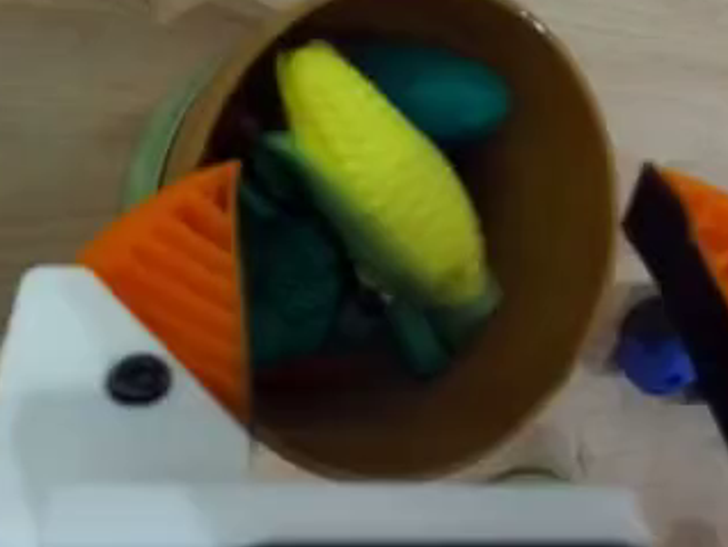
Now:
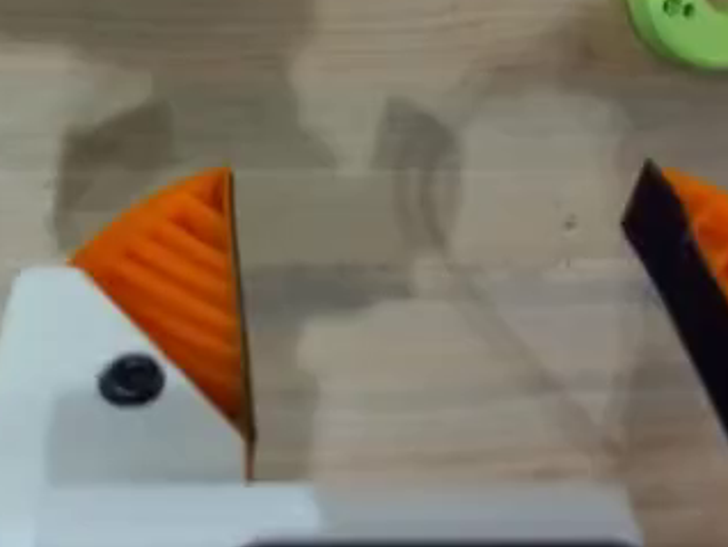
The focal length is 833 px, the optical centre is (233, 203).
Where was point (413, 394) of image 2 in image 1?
out of view
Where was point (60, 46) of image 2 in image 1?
out of view
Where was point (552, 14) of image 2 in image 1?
out of view
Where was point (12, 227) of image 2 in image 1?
out of view
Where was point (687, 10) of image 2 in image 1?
out of view
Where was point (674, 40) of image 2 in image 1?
out of view
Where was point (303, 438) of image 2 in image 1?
out of view
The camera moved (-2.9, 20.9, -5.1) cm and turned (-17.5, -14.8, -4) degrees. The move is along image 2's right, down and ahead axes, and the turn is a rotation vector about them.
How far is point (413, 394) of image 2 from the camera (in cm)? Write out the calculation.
Match in image 1: out of view, so can't triangulate
Depth ≈ 44.4 cm
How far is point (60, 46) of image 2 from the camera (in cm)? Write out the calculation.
Match in image 1: out of view, so can't triangulate
Depth ≈ 37.2 cm
